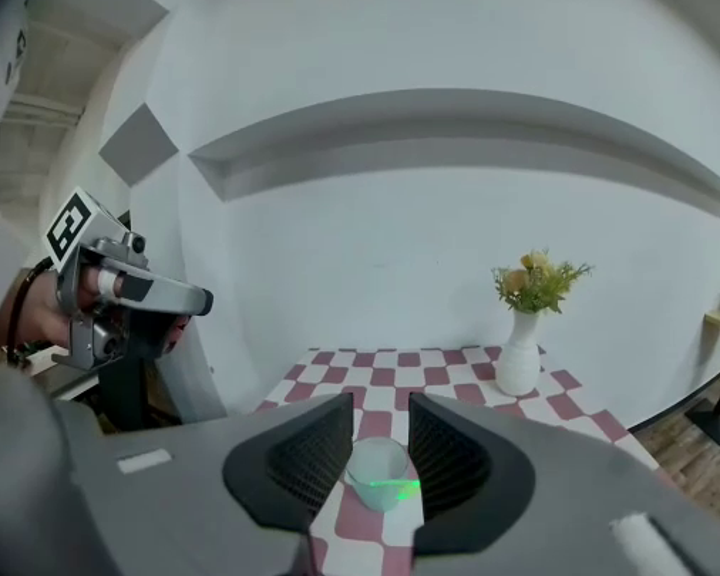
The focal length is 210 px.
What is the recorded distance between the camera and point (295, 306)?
0.749 m

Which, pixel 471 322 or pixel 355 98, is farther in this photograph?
pixel 471 322

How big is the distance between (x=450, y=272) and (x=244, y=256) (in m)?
0.722

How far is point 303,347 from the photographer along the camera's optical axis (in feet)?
2.552

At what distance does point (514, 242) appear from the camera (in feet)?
1.798

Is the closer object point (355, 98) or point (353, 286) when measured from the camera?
point (355, 98)

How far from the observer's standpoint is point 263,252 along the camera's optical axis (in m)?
0.736

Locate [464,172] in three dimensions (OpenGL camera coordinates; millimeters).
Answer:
(300, 345, -544)

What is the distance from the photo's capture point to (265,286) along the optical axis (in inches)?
29.99

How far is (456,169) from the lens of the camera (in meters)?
0.548

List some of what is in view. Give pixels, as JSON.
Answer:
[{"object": "green star stick", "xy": [393, 488]}, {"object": "cup", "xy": [374, 467]}]

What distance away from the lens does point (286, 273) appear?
0.732 m

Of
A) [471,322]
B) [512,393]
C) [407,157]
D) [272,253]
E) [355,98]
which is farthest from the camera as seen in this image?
[272,253]

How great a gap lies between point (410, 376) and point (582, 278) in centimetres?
67.6

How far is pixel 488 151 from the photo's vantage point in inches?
20.15

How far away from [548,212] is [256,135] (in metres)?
0.937

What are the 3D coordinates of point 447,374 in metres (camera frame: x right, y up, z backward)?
(0.231, -0.235, -0.520)

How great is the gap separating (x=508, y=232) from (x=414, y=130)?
1.387ft
